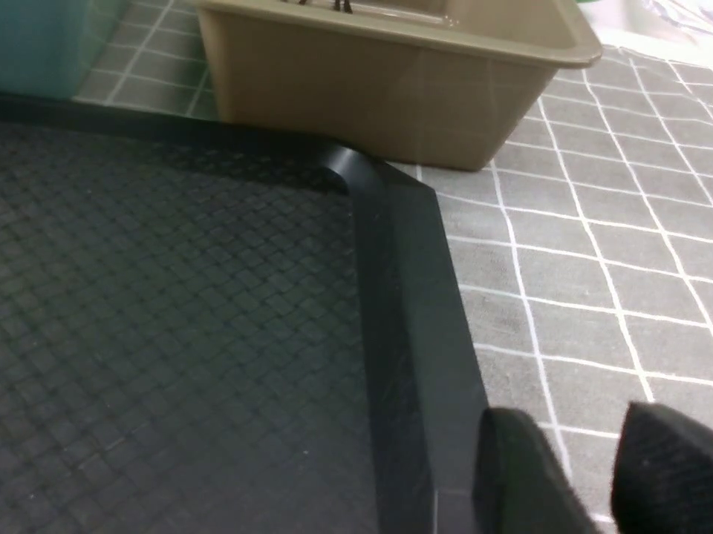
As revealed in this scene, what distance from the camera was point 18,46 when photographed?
35.7cm

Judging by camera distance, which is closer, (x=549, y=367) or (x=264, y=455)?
(x=264, y=455)

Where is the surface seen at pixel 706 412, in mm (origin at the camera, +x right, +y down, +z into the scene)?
(153, 64, 302)

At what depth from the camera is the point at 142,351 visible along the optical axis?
0.861ft

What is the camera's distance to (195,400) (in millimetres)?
249

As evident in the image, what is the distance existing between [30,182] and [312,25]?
157 millimetres

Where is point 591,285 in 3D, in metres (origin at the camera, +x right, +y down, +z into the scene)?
(0.122, 0.010, 0.355)

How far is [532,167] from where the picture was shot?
436 mm

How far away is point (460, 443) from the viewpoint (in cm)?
22.7

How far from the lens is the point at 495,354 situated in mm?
304

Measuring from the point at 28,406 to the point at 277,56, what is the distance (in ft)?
0.690

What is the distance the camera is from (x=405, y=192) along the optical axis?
1.117 ft

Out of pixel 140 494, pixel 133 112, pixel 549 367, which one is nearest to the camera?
pixel 140 494

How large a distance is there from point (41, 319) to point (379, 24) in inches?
8.08

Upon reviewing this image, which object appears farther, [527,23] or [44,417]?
[527,23]

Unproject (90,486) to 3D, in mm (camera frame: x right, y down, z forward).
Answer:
(-87, 72, 216)

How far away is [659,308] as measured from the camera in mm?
351

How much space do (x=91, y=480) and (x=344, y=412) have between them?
0.306 ft

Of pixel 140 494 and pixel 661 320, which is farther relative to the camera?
pixel 661 320

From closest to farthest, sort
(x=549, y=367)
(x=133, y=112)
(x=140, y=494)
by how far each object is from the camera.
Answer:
(x=140, y=494) < (x=549, y=367) < (x=133, y=112)

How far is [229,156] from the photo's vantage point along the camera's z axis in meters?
0.376

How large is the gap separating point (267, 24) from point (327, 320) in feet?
0.491

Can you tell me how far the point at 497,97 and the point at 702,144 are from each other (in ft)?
0.724
